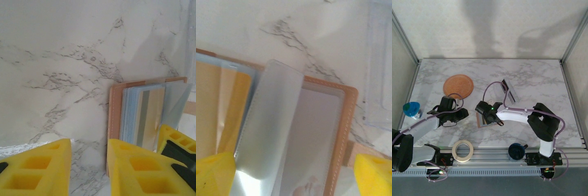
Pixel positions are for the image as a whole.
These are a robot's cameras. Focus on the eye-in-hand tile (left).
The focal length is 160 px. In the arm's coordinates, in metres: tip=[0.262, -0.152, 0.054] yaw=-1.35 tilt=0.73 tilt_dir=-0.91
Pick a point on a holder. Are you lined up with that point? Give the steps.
Holder: pixel (114, 107)
Going straight down, the gripper lands at: (55, 123)
Gap right in the picture ≈ 0.063 m
Gap up in the picture ≈ 0.004 m
Picture right, in the arm's axes = (cos(yaw), sin(yaw)) = (cos(-1.35), sin(-1.35)) = (0.219, -0.976)
Picture up, in the arm's axes = (-sin(yaw), cos(yaw)) = (0.976, 0.219)
Move = gap right × picture right + gap up × picture up = 0.063 × (0.219, -0.976) + 0.004 × (0.976, 0.219) = (0.018, -0.061) m
New position = tip + move = (0.262, -0.152) + (0.018, -0.061) = (0.280, -0.213) m
Length of the move = √(0.018² + (-0.061)²) = 0.064 m
Lined up (within 0.02 m)? 0.064 ≥ 0.02, so no
